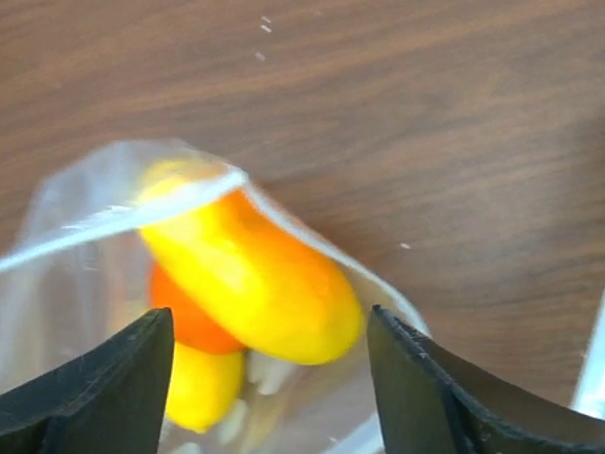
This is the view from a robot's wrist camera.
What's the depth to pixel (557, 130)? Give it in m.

~0.322 meters

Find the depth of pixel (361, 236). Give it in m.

~0.353 meters

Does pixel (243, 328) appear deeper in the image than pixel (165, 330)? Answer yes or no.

Yes

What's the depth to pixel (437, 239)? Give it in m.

~0.339 meters

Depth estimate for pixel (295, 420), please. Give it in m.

~0.361 meters

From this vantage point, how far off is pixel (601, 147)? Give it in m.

~0.315 meters

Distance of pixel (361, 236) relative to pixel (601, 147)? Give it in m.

~0.148 meters

